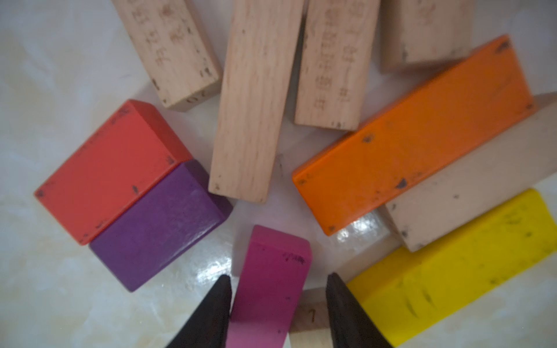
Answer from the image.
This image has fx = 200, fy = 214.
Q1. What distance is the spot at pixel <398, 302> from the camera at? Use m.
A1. Approximately 0.086 meters

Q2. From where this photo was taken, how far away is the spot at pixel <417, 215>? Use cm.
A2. Approximately 8.1 centimeters

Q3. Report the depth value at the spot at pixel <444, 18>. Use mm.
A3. Approximately 67 millimeters

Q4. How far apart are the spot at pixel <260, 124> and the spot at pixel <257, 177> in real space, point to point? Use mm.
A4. Approximately 20 millimeters

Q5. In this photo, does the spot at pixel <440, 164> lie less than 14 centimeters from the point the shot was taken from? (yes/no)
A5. Yes

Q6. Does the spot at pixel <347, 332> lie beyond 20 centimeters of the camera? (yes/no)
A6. No

